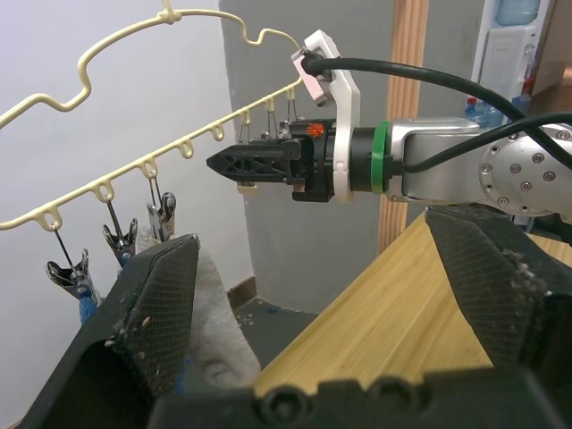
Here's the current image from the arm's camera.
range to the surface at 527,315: 6.3 centimetres
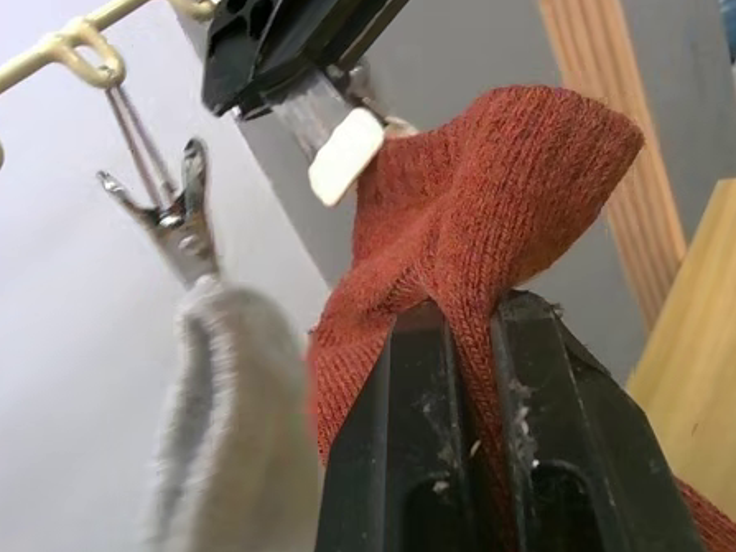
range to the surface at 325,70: 14.1 centimetres
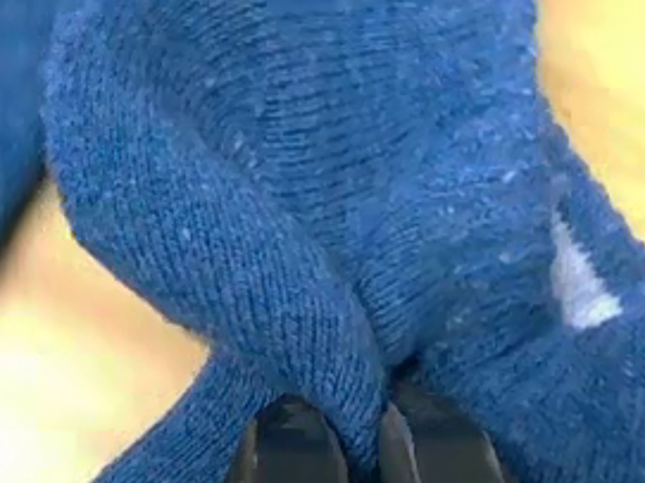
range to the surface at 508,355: 10.3 centimetres
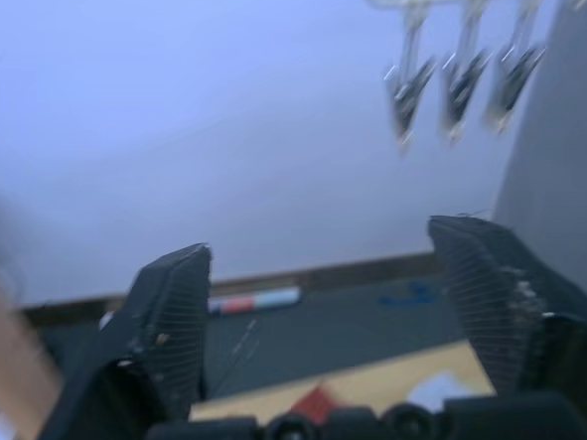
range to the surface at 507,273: 7.1 centimetres
